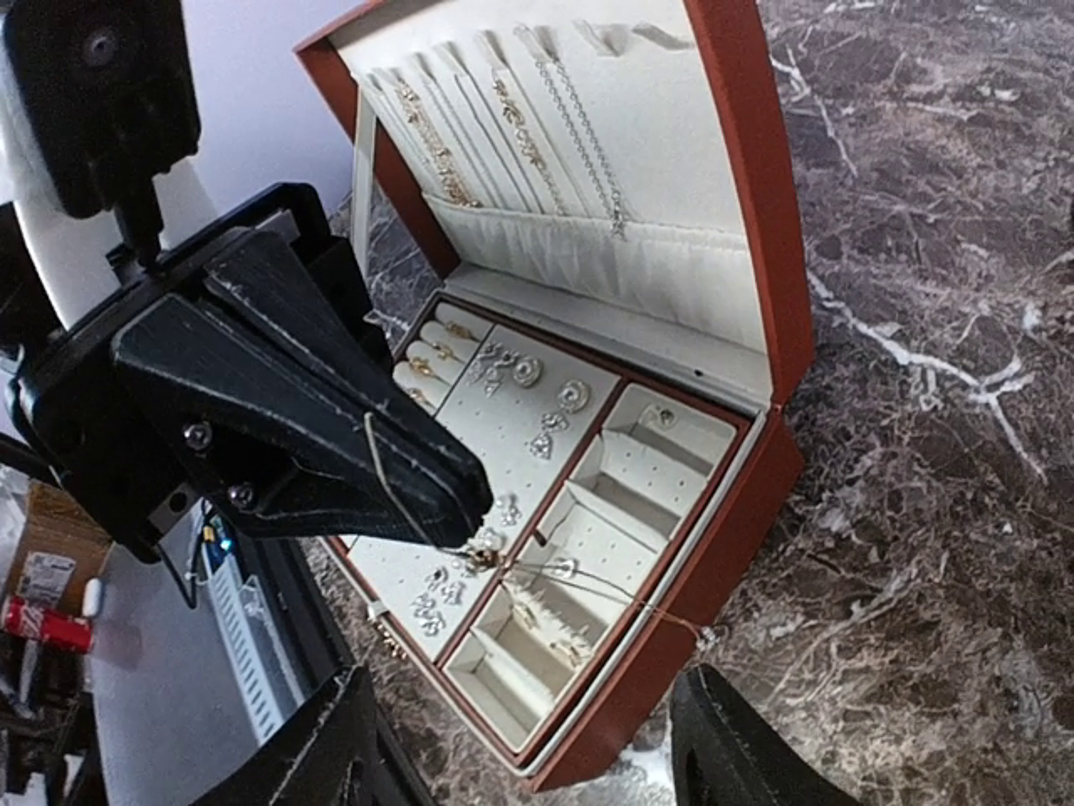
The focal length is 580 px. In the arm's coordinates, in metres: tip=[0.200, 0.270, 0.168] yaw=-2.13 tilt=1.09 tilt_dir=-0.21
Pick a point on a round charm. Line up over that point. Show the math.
Round charm: at (576, 393)
Going straight down, the gripper lands at: (734, 695)
Error right in the image ≈ -0.037 m
Error up in the image ≈ 0.128 m
Image right, in the arm's axes = (cos(yaw), sin(yaw)) = (cos(-2.13), sin(-2.13)) = (-0.531, -0.848)
Image up, in the arm's axes = (-sin(yaw), cos(yaw)) = (0.848, -0.531)
Move = error right * image right + error up * image up = -0.037 * (-0.531, -0.848) + 0.128 * (0.848, -0.531) = (0.128, -0.037) m
Target = tip + move = (0.200, 0.270) + (0.128, -0.037) = (0.328, 0.233) m
Length of the move = sqrt(0.128^2 + (-0.037)^2) = 0.133 m
Lined up before moving (within 0.02 m)? 0.133 >= 0.02, so no
